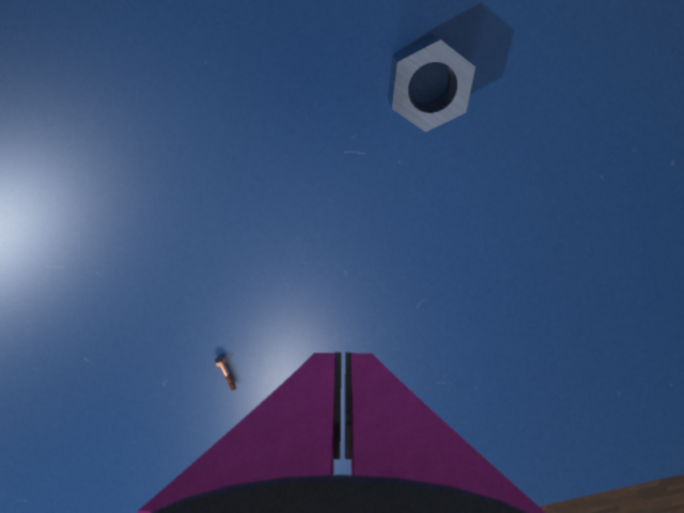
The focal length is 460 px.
(1) In terms of distance from the camera, by what margin does the bolt at (226, 372) exceed the nut at (447, 99)? Use millimetres. Digits only.
Solution: 96
(2) Need depth of the surface at (262, 262) from the camera. Use millimetres. Digits only.
Solution: 258
(3) What margin of depth does the surface at (621, 233) have over the surface at (311, 141)? Use millimetres. Digits only.
Solution: 34
(4) Which one is farther, camera-wise: the surface at (652, 340) or the surface at (634, 99)?
Solution: surface at (652, 340)
(5) Is it more than 3600 mm from the camera to the surface at (670, 495)?
Solution: no
(6) For this image, determine the depth of the surface at (429, 57). Use millimetres. Digits only.
Solution: 187
